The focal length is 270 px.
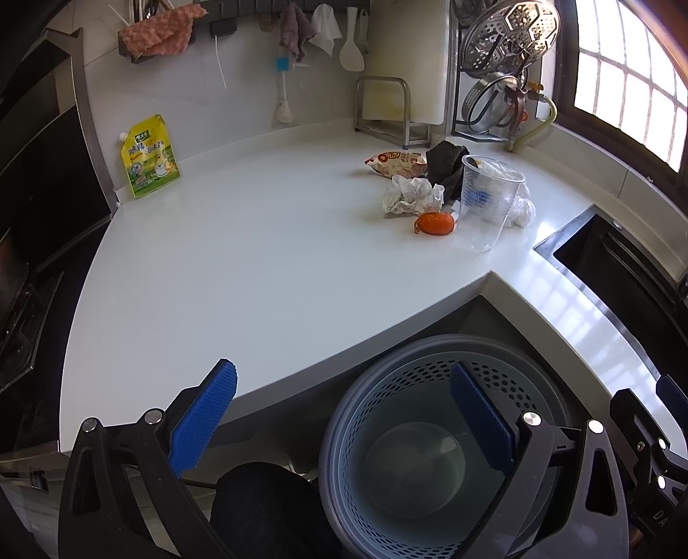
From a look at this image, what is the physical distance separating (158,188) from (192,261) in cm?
38.2

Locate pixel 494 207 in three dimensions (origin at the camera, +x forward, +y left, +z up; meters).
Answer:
(0.225, -0.150, 0.081)

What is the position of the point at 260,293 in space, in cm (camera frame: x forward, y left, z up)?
(23.2, 7.6, -0.5)

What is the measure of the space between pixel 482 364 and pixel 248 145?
2.160 ft

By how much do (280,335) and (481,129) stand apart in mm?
647

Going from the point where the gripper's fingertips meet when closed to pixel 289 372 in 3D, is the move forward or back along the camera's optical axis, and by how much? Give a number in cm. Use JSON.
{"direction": "forward", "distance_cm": 4.7}

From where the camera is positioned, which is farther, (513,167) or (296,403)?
(513,167)

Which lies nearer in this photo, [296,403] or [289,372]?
[289,372]

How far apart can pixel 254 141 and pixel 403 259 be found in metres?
0.527

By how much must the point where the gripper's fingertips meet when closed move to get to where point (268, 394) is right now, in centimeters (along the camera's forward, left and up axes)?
(5.1, 5.7, -4.6)

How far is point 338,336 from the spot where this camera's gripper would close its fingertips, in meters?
0.068

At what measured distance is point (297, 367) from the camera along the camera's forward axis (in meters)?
0.181

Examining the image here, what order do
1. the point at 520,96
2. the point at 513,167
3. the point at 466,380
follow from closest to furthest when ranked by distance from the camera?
the point at 466,380
the point at 520,96
the point at 513,167

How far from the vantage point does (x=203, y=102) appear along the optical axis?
432 millimetres

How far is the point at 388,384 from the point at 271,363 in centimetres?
14.7

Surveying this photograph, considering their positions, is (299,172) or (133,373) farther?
(299,172)

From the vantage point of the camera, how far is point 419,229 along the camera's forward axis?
295 millimetres

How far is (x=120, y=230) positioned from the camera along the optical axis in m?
0.354

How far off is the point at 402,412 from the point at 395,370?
16.5 cm

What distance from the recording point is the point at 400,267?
251 mm

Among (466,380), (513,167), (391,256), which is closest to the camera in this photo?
(466,380)

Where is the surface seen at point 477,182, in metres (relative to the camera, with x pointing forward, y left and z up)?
(0.217, -0.128, 0.101)

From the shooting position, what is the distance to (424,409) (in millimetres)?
383

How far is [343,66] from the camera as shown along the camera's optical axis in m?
0.471

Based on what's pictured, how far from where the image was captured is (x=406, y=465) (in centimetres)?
37.2

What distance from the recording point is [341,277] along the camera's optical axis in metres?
0.244

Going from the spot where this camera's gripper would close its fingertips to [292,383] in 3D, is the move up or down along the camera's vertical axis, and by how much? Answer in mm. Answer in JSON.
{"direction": "down", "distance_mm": 37}
